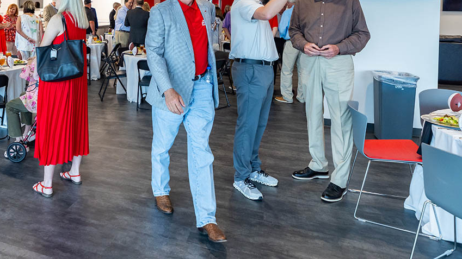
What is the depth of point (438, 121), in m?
2.68
